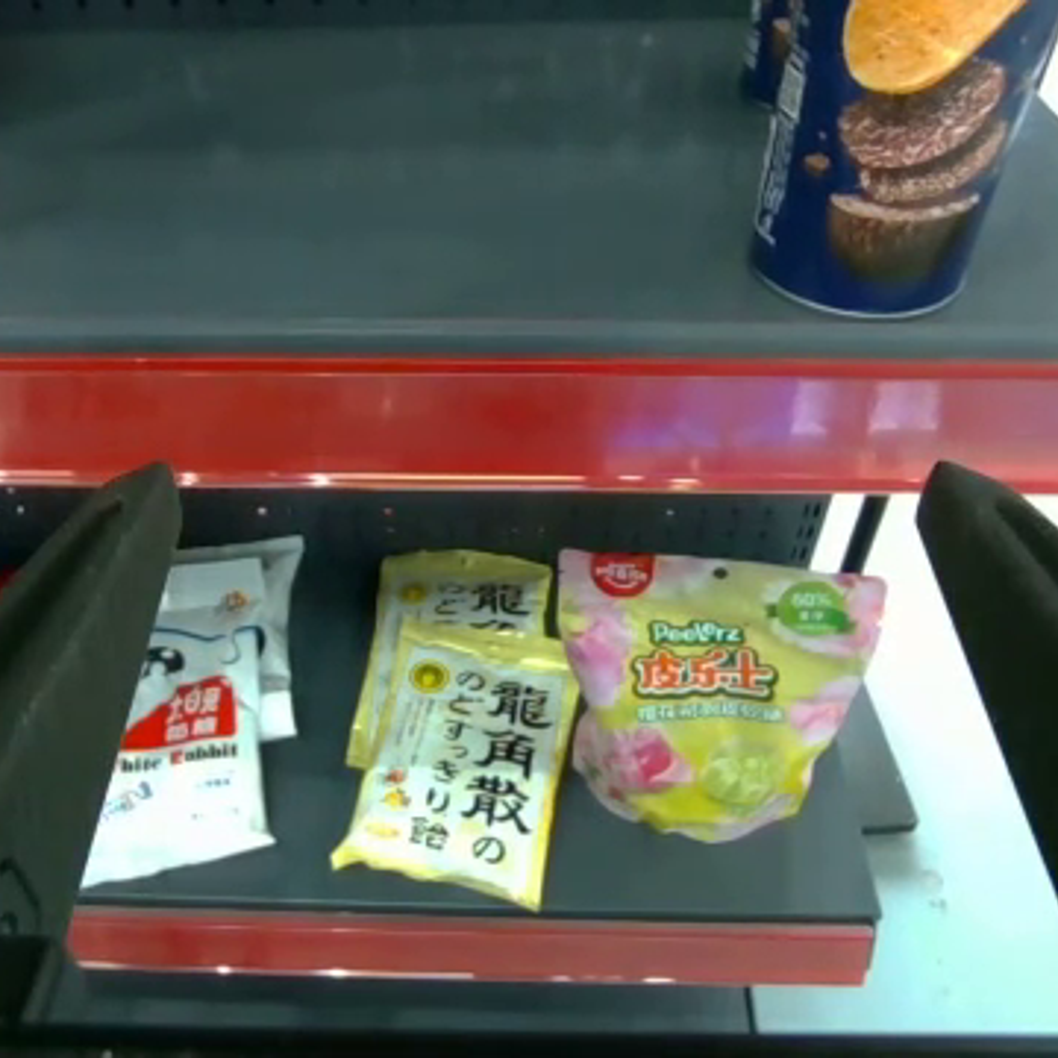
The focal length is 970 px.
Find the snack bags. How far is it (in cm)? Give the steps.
Location: (474, 736)
Opposite edges: (436, 880), (488, 632)
Apparent span = √((488 - 436)² + (880 - 632)²) = 253 px
True span ≈ 18.2 cm
Distance from the camera = focal length · true span / apparent span = 970 · 18.2 / 253 = 69.8 cm
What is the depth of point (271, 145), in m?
0.393
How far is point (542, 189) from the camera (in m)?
0.357
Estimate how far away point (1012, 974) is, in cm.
105.8
